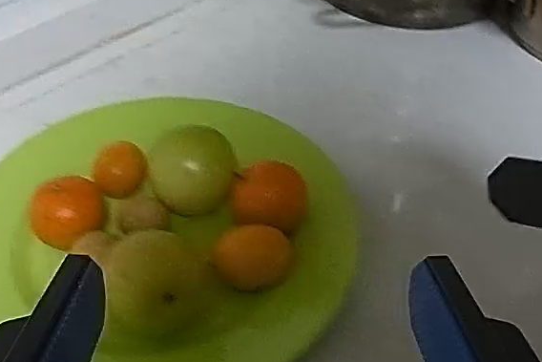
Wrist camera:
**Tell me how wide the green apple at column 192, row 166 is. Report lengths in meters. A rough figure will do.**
approximately 0.05 m

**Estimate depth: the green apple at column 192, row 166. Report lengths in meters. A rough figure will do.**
approximately 0.30 m

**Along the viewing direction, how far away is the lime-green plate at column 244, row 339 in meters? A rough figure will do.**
approximately 0.25 m

